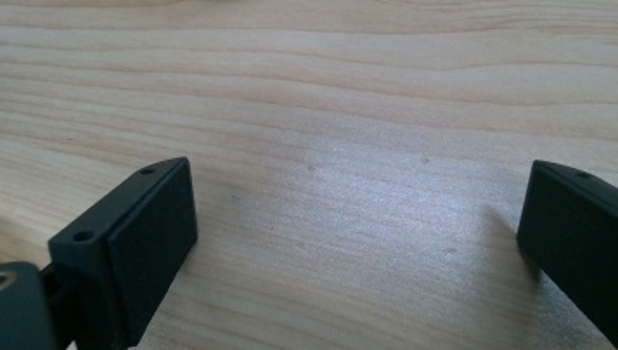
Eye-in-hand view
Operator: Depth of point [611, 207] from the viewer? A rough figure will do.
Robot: 6cm.
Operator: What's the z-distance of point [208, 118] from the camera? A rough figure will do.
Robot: 12cm.
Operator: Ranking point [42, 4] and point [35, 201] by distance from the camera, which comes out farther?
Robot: Point [42, 4].
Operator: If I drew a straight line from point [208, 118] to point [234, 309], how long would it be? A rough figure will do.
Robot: 6cm.
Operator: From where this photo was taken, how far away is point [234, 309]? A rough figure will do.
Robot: 9cm.
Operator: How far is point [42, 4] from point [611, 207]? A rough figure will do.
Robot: 18cm.
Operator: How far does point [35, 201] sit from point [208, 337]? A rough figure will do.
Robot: 6cm.
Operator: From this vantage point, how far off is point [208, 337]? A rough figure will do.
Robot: 9cm.
